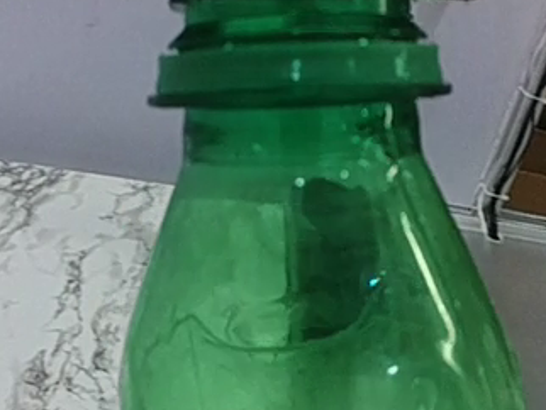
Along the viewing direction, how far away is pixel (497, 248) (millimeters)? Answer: 731 mm.
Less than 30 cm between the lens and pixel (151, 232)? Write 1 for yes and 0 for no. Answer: 0
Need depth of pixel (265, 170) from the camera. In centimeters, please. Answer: 5.9 cm.
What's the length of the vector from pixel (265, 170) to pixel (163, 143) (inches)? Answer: 28.0 in.
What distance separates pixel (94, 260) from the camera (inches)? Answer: 22.2 in.
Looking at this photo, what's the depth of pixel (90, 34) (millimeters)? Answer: 671 mm.
